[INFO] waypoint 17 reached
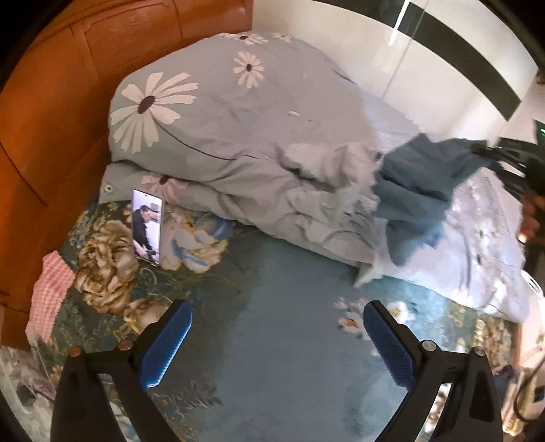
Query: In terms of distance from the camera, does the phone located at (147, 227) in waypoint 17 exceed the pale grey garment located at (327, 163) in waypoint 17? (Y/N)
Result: N
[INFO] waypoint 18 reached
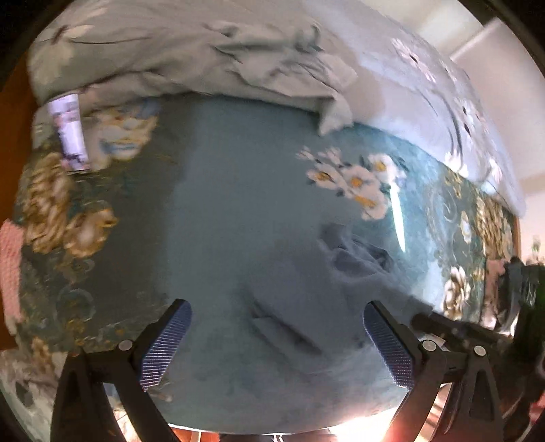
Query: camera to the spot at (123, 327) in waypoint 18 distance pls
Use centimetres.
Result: around 23.5 centimetres
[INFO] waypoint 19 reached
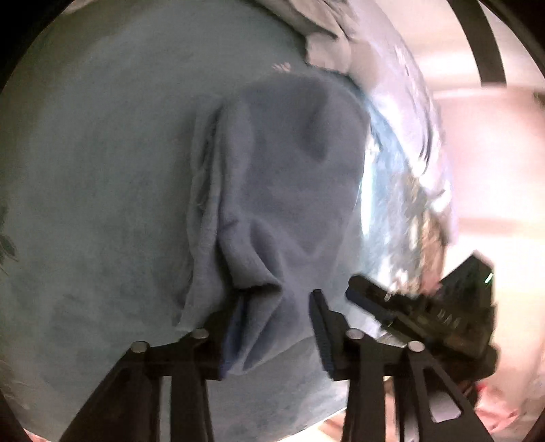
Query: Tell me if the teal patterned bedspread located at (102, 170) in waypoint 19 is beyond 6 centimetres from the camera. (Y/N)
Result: Y
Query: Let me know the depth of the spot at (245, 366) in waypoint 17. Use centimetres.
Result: around 33.9 centimetres
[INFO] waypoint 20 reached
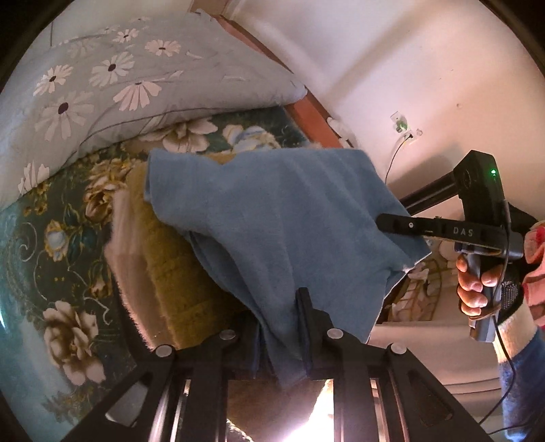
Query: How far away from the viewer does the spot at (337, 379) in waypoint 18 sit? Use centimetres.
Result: around 29.0 centimetres
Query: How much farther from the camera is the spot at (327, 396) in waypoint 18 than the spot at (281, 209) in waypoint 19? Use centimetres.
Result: 13.2 centimetres
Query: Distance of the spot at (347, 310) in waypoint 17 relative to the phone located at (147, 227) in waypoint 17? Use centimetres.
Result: around 43.0 centimetres
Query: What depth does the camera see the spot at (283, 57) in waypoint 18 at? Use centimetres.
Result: around 24.9 centimetres
